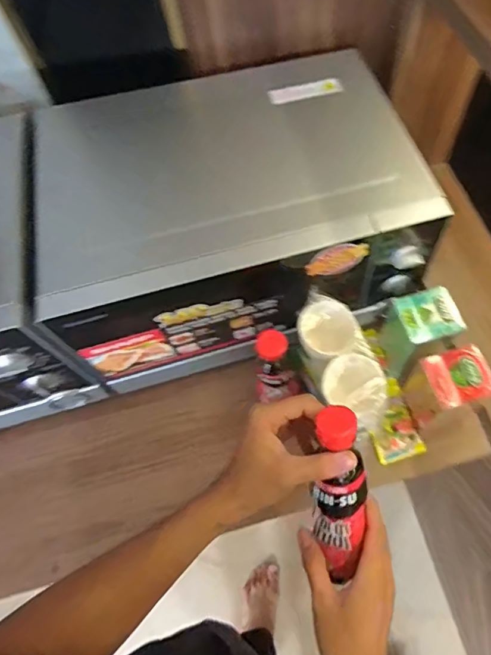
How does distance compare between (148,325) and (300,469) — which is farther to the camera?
(148,325)

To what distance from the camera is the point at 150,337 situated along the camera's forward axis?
609 millimetres

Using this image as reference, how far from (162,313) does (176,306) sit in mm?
19

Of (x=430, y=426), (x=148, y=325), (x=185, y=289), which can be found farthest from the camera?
(x=430, y=426)

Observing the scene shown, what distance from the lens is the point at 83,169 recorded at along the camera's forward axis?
1.976ft

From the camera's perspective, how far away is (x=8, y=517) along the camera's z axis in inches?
27.90

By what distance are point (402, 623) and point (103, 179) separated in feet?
4.442

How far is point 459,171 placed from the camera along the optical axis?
0.838m

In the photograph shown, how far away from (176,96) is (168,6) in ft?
0.375

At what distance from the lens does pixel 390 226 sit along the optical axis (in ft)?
1.701

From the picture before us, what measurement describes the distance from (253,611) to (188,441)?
0.743m

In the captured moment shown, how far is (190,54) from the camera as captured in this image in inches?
24.78

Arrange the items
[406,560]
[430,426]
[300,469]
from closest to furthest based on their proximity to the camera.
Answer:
[300,469]
[430,426]
[406,560]

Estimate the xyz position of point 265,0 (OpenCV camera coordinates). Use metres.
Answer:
(0.027, -0.455, 0.584)

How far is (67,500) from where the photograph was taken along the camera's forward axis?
72.3cm

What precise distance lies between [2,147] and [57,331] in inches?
11.69

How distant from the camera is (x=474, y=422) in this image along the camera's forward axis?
0.678 m

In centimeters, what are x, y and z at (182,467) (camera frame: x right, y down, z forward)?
(-8.7, 19.9, 73.3)

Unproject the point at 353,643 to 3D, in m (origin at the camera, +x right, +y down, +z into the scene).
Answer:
(0.094, 0.263, 0.423)

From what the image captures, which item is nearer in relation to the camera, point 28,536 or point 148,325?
point 148,325

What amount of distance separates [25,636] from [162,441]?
334mm

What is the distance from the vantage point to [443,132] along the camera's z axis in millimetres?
816
